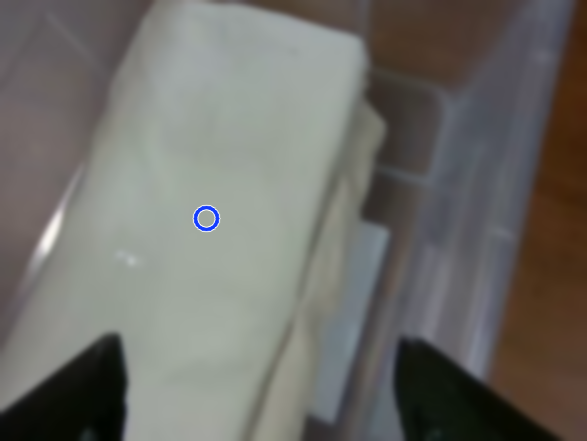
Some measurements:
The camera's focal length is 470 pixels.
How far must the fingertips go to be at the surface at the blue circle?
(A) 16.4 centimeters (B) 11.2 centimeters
A
